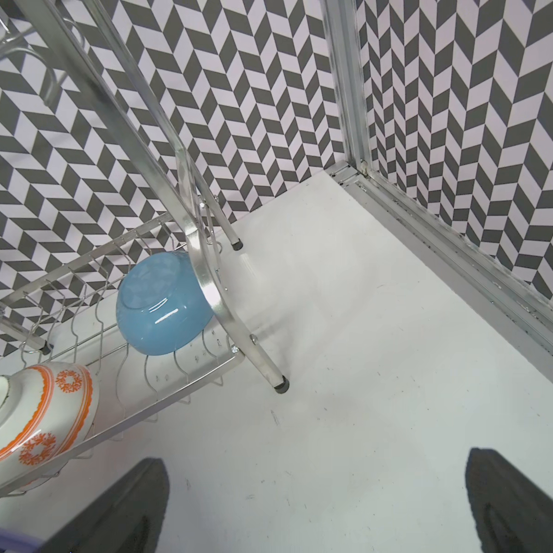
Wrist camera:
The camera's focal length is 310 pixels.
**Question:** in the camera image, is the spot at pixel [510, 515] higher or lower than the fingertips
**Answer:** lower

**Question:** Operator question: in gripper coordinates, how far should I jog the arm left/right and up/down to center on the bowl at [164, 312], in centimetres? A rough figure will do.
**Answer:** left: 13 centimetres / down: 6 centimetres

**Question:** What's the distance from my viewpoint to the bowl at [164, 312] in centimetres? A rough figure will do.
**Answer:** 29 centimetres

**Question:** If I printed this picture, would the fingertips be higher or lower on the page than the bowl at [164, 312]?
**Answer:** lower

